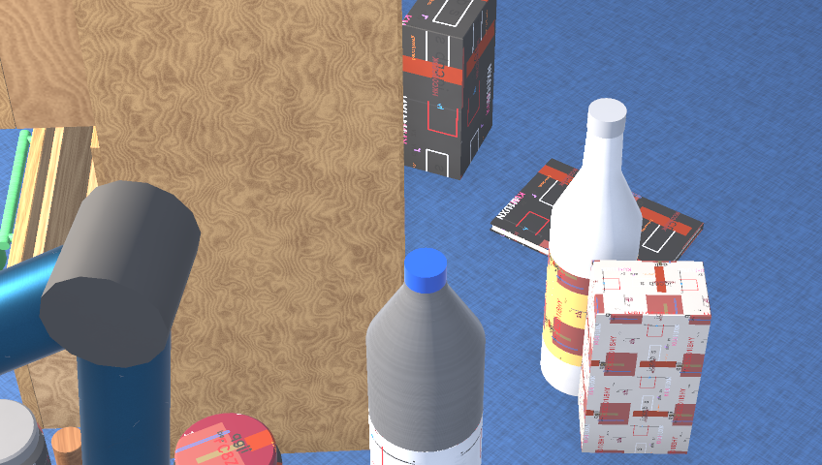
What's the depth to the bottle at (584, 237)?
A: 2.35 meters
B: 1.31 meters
B

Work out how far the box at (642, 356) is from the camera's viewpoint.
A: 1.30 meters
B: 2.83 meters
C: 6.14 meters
A

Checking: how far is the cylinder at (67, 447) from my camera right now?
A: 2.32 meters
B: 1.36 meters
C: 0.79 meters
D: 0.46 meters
B

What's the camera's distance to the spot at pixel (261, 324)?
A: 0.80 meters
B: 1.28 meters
B

